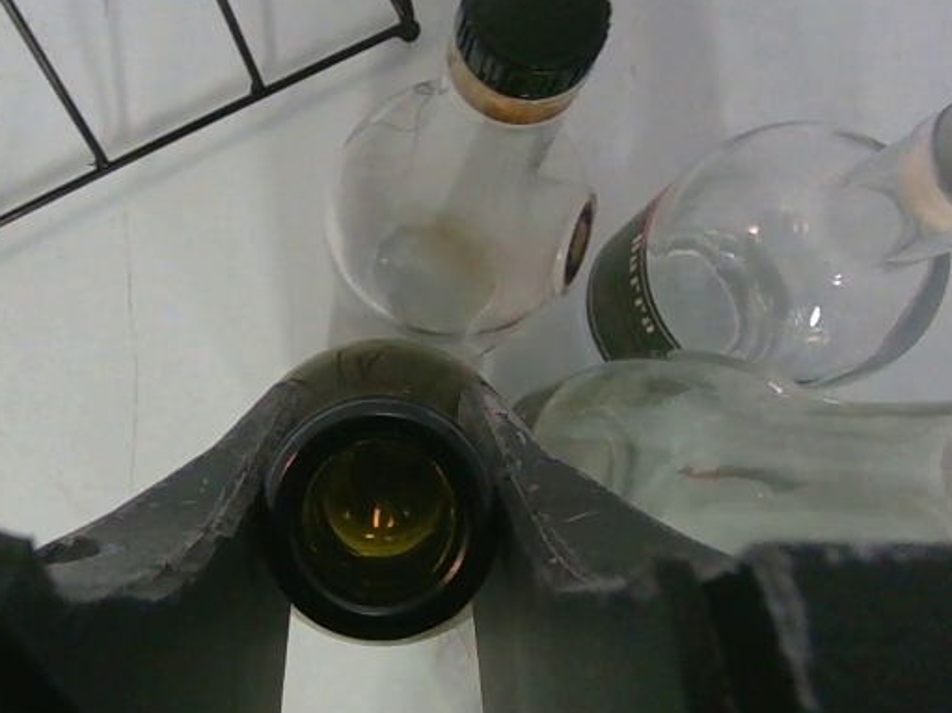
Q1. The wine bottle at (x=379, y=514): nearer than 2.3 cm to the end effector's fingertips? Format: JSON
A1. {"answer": false}

